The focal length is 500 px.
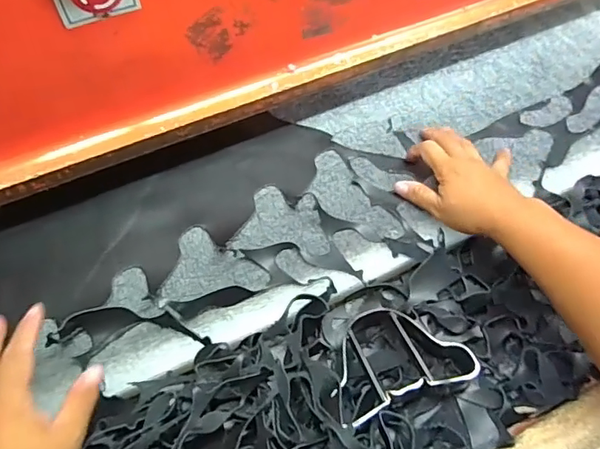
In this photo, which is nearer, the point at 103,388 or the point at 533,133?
the point at 103,388

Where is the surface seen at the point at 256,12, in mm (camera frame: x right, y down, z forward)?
(-42, -200, 472)

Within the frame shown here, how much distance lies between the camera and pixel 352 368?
49.3 cm

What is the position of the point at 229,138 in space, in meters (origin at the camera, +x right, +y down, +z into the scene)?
(-0.084, -0.103, 0.597)

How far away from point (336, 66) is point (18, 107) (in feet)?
1.057

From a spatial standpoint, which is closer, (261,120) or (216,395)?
(216,395)

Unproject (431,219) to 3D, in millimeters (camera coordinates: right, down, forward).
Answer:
(144, -5, 548)

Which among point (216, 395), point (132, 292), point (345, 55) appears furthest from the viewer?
point (345, 55)

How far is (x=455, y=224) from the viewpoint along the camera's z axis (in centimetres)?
51.5

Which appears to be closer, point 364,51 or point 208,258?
point 208,258

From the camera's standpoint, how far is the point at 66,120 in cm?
48.0

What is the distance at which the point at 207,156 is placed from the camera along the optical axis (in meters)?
0.597

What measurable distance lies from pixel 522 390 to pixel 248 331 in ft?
0.882

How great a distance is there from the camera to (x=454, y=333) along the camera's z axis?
51.4cm

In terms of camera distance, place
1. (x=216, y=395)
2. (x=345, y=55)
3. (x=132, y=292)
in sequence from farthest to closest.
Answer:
(x=345, y=55) → (x=132, y=292) → (x=216, y=395)

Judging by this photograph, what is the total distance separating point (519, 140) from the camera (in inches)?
23.73

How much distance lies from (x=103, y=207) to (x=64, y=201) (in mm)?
41

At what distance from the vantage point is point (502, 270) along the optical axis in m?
0.561

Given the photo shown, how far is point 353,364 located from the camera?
494mm

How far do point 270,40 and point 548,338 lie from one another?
41.3cm

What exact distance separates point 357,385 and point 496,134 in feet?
1.144

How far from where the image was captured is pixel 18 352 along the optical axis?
374 mm

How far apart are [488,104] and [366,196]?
218 millimetres
